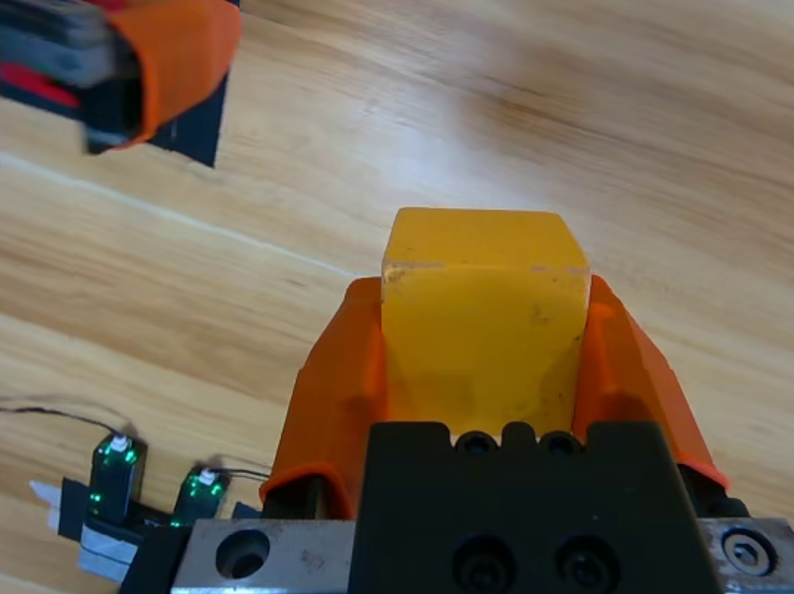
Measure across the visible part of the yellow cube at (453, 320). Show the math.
Real size ≈ 4.3 cm
Edges: (382, 319), (583, 324)
Apparent size = √((583 − 382)² + (324 − 319)²) = 201 px
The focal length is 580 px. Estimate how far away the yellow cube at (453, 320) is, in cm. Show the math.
Depth = focal length × real size ÷ apparent size = 580 × 4.3 ÷ 201 = 12.4 cm
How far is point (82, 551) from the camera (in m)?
0.35
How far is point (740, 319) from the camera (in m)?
0.26
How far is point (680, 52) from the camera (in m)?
0.21
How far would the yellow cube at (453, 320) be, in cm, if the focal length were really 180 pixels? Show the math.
Depth = focal length × real size ÷ apparent size = 180 × 4.3 ÷ 201 = 3.9 cm
